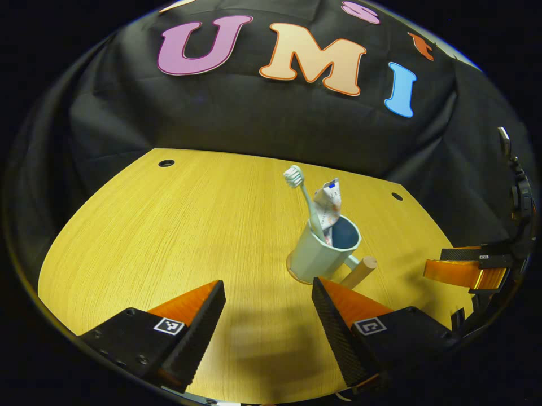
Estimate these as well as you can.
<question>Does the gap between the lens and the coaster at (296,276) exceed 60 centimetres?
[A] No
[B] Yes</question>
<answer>[A] No</answer>
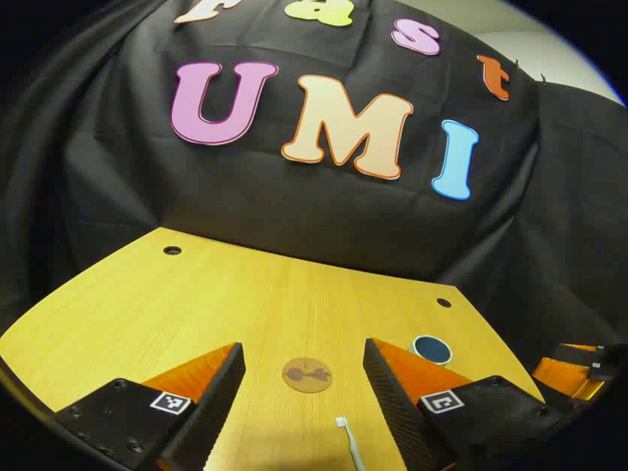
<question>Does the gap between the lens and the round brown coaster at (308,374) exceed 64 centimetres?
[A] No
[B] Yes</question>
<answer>[A] No</answer>
